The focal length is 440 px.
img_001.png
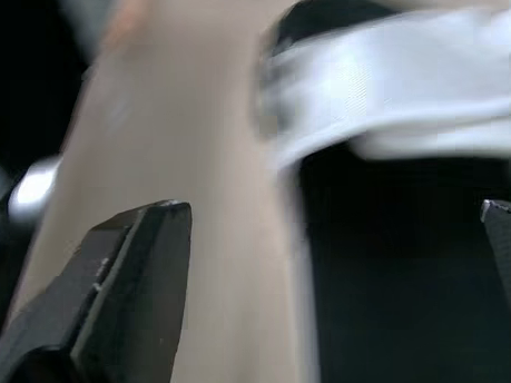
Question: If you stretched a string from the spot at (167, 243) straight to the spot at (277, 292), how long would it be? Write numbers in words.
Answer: eighty-four millimetres

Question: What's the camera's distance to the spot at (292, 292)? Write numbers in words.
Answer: one hundred fifty-eight millimetres

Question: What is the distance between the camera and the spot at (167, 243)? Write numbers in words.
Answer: eighty-three millimetres

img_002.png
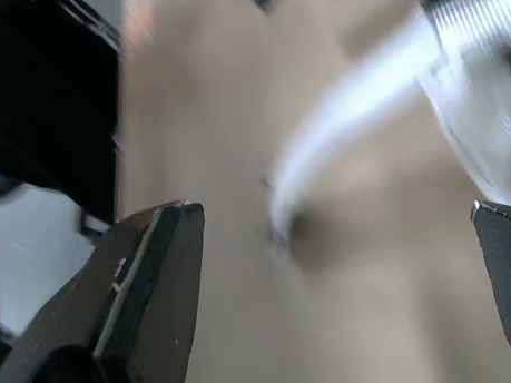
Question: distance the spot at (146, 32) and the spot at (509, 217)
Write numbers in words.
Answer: two hundred fifty-one millimetres

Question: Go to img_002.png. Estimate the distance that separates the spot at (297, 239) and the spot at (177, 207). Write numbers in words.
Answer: seventy-six millimetres

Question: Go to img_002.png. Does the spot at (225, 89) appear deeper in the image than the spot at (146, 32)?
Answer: no

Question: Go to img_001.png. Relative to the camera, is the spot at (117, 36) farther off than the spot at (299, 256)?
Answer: yes

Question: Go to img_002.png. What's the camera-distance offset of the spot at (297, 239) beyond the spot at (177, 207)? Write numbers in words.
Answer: sixty-eight millimetres

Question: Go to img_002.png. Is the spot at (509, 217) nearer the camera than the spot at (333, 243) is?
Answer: yes

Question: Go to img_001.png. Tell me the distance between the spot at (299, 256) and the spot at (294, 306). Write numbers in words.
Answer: nineteen millimetres

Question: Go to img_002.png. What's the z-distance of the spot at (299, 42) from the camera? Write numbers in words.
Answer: one hundred ninety-eight millimetres

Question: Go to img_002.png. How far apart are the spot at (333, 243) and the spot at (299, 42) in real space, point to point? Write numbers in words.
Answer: one hundred millimetres

